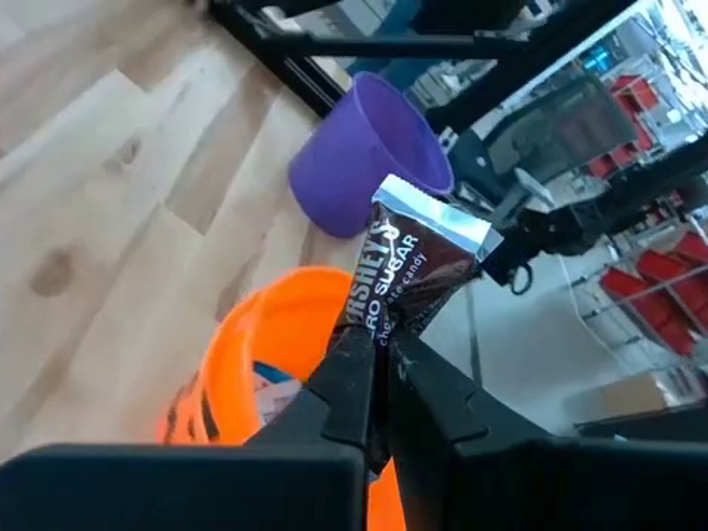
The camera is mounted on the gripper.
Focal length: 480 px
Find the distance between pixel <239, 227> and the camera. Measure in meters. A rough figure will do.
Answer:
0.41 metres
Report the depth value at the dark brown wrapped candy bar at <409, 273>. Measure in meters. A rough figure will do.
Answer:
0.11 metres
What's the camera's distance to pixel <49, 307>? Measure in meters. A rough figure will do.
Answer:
0.26 metres
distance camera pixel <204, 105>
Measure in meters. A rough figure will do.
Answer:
0.46 metres
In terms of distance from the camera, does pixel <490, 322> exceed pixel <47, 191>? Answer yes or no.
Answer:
yes
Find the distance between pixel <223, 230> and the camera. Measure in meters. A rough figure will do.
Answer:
0.40 metres
